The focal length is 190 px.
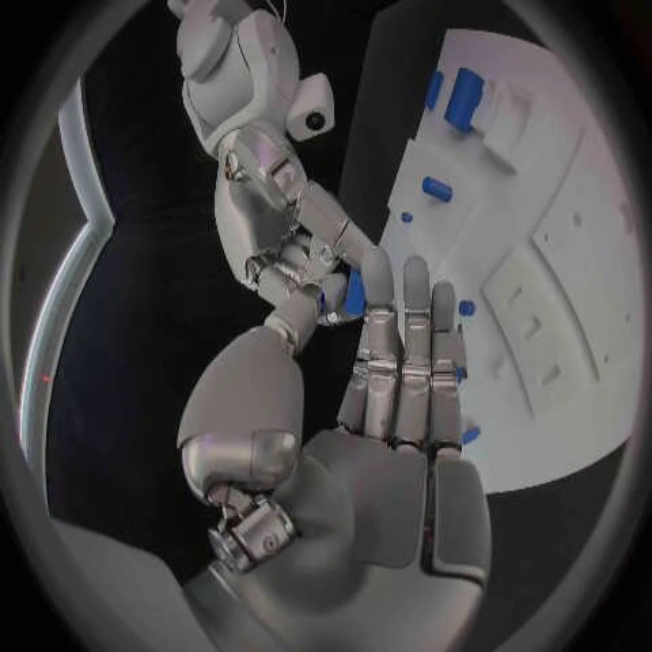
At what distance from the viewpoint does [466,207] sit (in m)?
0.152

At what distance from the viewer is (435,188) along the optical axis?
0.159 m

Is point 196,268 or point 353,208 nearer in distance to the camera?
point 353,208

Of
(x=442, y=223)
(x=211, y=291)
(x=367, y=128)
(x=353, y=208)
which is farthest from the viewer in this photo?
(x=211, y=291)

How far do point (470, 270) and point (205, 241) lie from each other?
1126 millimetres

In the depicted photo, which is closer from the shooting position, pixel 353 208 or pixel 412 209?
pixel 412 209

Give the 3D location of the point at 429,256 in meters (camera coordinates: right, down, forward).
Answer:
(0.134, -0.074, 0.219)

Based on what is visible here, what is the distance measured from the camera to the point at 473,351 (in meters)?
0.167

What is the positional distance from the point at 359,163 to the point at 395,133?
201 mm

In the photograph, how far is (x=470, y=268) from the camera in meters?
0.165

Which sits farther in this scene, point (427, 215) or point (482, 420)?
point (427, 215)

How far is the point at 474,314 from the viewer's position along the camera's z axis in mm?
165

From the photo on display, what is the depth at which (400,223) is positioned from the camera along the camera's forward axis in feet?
0.872

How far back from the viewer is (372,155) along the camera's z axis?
366mm

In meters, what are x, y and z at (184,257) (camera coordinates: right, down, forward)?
(-0.775, -0.288, 0.775)

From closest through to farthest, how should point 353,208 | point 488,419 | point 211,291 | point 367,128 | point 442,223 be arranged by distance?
point 488,419 < point 442,223 < point 367,128 < point 353,208 < point 211,291

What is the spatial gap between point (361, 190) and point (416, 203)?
0.270 metres

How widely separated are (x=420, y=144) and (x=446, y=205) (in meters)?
0.116

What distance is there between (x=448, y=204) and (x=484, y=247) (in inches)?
2.37

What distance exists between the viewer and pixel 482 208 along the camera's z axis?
0.453 ft

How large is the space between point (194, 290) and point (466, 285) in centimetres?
95.0

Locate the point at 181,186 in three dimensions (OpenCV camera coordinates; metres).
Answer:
(-1.075, -0.802, 0.931)

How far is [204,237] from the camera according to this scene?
85.3 centimetres
